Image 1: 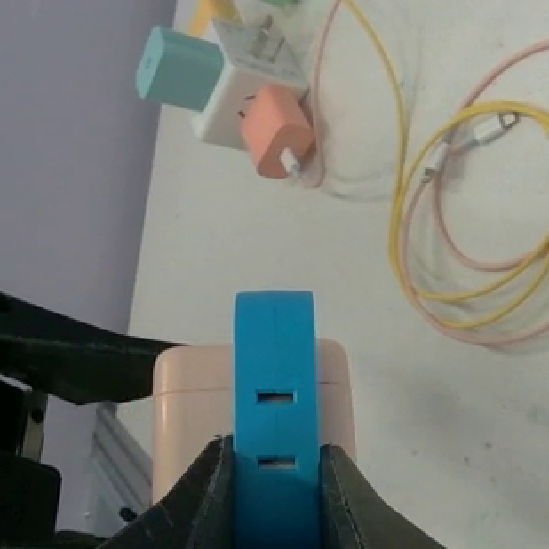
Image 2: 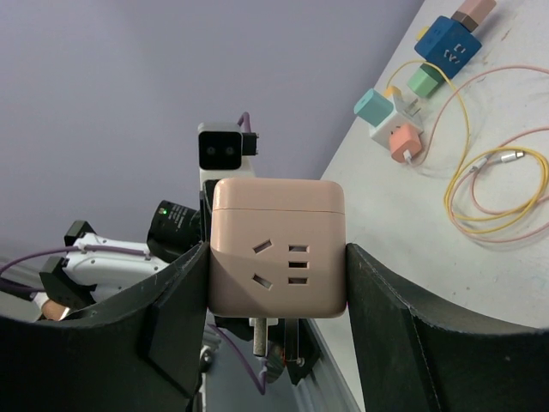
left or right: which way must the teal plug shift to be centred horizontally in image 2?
left
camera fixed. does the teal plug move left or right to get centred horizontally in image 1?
right
